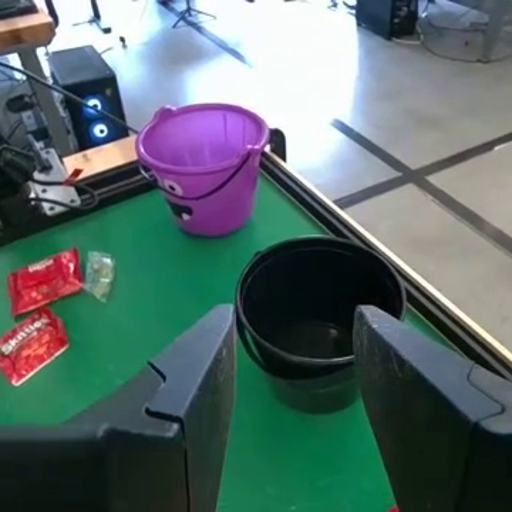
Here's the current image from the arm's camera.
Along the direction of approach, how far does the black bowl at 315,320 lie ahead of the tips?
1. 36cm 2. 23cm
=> 1
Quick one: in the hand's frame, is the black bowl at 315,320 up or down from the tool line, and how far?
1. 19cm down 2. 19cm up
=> 1
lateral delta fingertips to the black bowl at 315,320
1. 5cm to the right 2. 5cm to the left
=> 1
